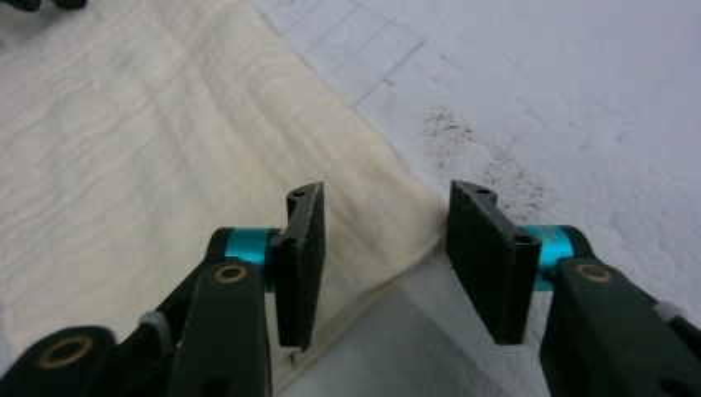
Is distance camera to pixel (50, 23) smaller than 17 cm? (yes/no)
Answer:
no
Depth ordering question: pixel (42, 248) in front of pixel (493, 325) relative to the camera? (yes/no)
Answer:
no
In terms of distance to the camera, which is greater: pixel (253, 131) or pixel (539, 105)? Tell me briefly.
Answer:
Looking at pixel (253, 131) and pixel (539, 105), the one further back is pixel (253, 131).
Distance from pixel (50, 23) to pixel (42, 248)? Tell me briefly.
Answer:
Between pixel (42, 248) and pixel (50, 23), the distance is 16.7 cm.
